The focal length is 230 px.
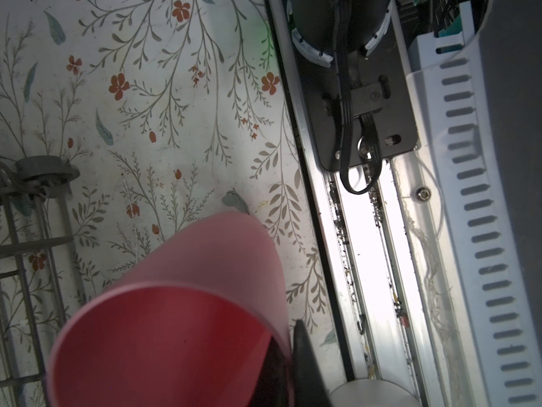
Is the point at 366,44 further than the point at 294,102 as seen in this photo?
No

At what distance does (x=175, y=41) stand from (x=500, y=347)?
0.328 metres

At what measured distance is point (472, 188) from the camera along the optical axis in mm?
151

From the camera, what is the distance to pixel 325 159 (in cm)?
16.4

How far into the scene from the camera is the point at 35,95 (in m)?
0.220

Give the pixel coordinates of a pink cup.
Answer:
(189, 300)

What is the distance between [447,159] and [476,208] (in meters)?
0.039

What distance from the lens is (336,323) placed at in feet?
0.569

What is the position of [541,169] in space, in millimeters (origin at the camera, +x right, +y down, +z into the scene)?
(186, -22, 141)

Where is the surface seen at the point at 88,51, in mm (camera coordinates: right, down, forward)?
(-155, -121, 208)

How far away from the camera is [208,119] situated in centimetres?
18.9

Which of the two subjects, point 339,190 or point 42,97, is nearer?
point 339,190

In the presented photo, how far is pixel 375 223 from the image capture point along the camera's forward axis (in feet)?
0.547

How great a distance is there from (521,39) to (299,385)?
23.7cm

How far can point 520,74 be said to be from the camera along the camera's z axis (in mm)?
143

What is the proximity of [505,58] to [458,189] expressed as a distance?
0.090m

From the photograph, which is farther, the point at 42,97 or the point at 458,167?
the point at 42,97

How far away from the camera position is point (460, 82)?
15.1 centimetres
